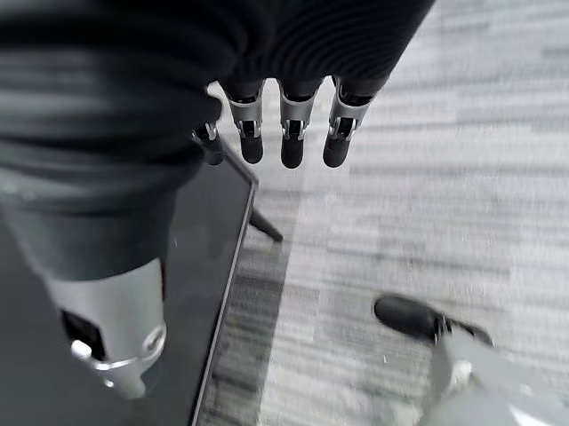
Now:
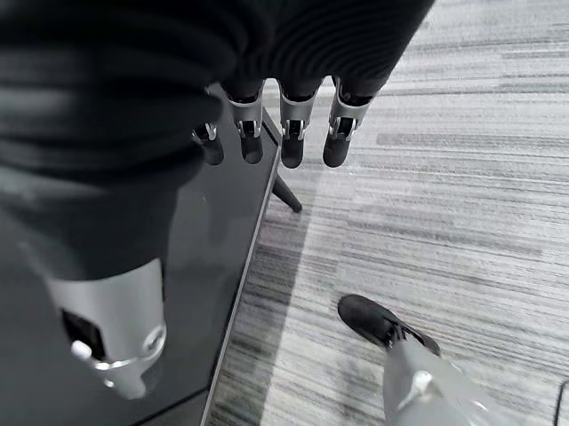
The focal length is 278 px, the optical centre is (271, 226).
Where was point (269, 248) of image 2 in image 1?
[252, 277]
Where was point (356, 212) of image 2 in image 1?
[335, 240]
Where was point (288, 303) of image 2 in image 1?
[273, 335]
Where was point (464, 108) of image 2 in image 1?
[427, 141]
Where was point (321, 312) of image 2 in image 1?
[306, 343]
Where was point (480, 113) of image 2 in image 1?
[441, 145]
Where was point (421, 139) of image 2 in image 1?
[390, 170]
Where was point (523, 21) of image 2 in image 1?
[474, 61]
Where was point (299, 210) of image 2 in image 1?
[279, 239]
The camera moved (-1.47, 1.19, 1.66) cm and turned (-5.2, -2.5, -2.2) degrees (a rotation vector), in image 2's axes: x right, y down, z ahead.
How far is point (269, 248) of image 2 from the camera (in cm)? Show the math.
In image 1: (252, 277)
Lens distortion: small
Corrected for the turn = (252, 277) rotated by (5.2, 2.5, 2.2) degrees = (263, 251)
Disparity in x = 263 - 269 = -6 px, too small to triangulate
Estimated depth ~ 66.9 cm
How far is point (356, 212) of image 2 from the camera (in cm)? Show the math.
In image 1: (335, 240)
Lens distortion: small
Corrected for the turn = (335, 240) rotated by (5.2, 2.5, 2.2) degrees = (348, 217)
Disparity in x = 348 - 356 = -8 px, too small to triangulate
Estimated depth ~ 61.4 cm
